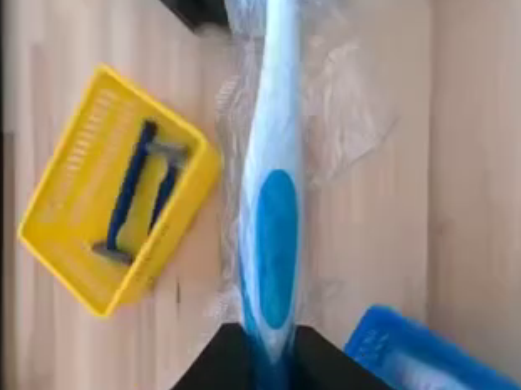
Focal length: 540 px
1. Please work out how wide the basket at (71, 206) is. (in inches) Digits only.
4.5
